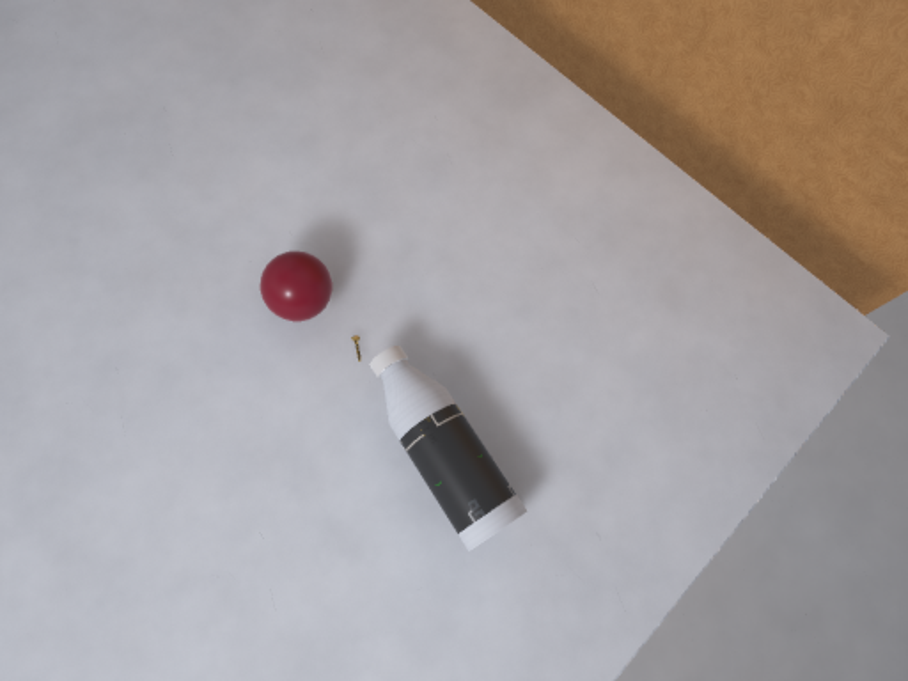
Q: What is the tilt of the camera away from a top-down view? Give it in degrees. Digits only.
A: 20
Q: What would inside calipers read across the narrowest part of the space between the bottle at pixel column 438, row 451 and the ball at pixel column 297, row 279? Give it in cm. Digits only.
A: 6.5
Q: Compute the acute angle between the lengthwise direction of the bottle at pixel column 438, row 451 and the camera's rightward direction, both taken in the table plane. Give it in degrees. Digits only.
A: 57
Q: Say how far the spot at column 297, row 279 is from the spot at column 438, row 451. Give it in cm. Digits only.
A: 18.2
